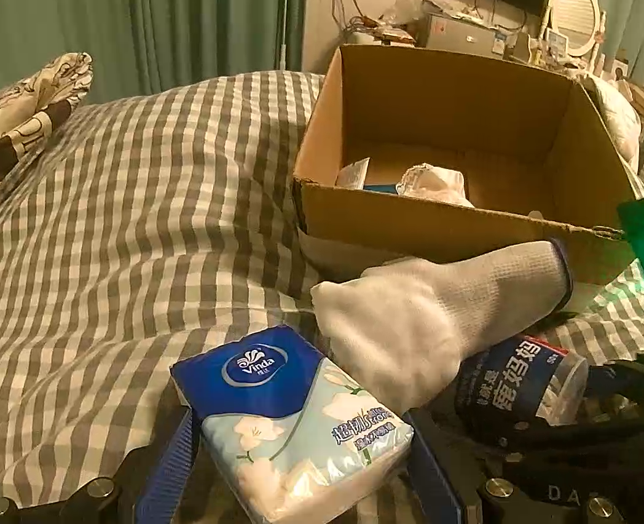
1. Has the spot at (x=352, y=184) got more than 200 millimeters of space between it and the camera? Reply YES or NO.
YES.
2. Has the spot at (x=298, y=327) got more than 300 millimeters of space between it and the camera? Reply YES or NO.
NO.
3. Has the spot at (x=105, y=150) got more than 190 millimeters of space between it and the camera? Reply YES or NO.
YES.
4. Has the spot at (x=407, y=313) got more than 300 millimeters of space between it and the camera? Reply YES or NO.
NO.
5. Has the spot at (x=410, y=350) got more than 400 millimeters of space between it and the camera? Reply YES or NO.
NO.
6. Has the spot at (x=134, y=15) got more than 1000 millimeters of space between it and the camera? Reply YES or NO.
YES.
